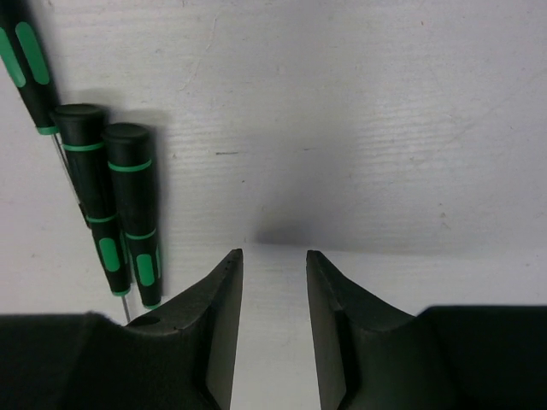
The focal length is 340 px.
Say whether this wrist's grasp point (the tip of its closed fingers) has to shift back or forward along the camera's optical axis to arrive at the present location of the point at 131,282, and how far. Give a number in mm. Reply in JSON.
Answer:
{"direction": "forward", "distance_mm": 29}

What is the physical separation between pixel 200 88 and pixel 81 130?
0.05 meters

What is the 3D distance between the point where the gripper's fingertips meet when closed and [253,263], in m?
0.02

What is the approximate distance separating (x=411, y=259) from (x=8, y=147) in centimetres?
18.9

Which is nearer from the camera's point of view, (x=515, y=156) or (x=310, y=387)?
(x=515, y=156)

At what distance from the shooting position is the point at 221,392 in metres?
0.10

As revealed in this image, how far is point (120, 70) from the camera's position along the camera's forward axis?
0.418ft

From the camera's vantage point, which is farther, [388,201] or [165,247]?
[165,247]

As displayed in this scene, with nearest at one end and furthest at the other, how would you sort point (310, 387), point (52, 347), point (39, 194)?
point (52, 347), point (39, 194), point (310, 387)

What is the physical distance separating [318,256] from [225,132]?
62mm

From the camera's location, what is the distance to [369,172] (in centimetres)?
13.7

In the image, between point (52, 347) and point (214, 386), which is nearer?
point (52, 347)

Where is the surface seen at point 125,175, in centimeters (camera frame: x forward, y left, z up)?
(13.2, 6.0, 1.3)

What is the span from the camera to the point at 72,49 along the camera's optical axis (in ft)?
0.41

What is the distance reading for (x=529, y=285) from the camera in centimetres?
15.6

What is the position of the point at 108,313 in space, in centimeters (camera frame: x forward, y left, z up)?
(19.5, 9.9, -6.2)

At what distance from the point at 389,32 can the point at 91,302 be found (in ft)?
0.66

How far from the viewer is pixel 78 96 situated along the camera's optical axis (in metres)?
0.13

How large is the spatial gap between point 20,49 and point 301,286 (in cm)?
15.2

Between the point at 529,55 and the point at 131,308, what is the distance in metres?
0.21

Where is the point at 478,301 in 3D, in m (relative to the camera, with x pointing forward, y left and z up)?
(0.163, -0.098, -0.046)

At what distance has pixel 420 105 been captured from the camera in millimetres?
123

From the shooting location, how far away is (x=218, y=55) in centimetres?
12.2

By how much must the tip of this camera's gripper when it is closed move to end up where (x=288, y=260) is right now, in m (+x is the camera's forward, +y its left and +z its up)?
(0.014, -0.007, -0.003)

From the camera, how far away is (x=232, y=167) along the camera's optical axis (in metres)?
0.14

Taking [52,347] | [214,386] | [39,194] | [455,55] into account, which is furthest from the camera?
[39,194]

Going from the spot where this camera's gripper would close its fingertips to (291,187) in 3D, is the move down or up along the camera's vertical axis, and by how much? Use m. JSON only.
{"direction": "up", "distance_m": 0.032}
